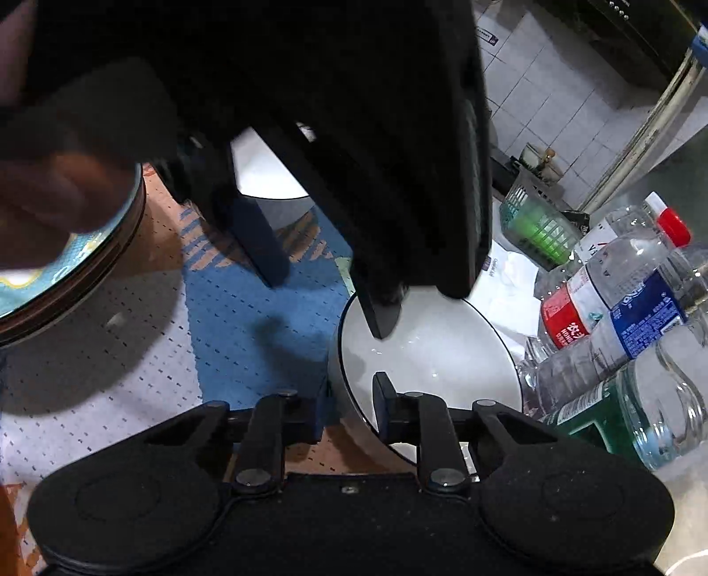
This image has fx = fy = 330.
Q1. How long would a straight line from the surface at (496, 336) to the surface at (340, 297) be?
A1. Roughly 120 mm

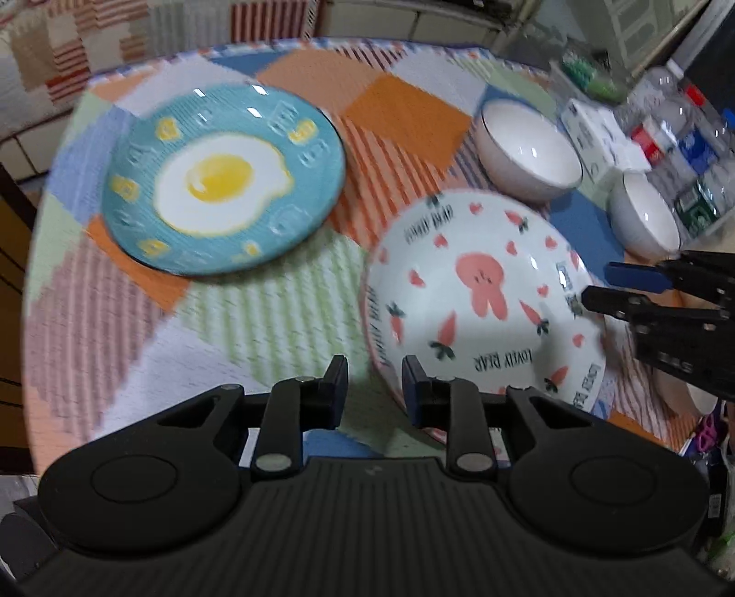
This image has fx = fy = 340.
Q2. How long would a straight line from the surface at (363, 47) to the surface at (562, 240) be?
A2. Roughly 376 mm

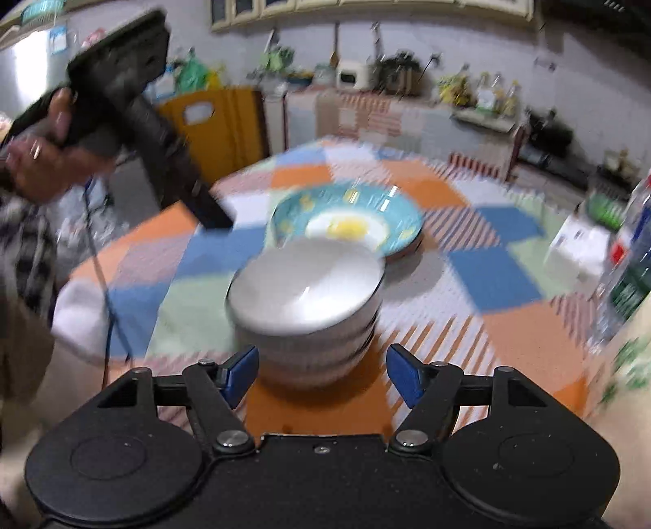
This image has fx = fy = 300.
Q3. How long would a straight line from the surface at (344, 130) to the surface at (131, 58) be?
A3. Roughly 1609 mm

